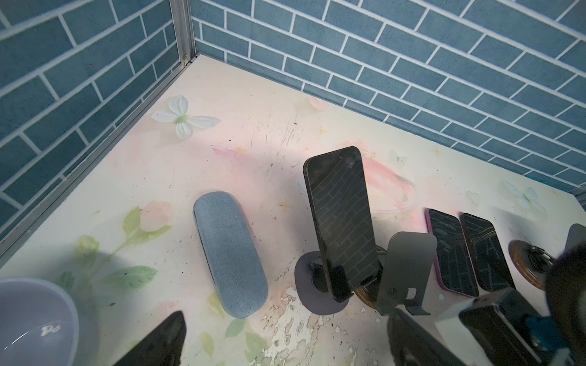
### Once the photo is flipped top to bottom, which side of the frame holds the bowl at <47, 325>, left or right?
left

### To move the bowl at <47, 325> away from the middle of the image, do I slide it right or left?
left

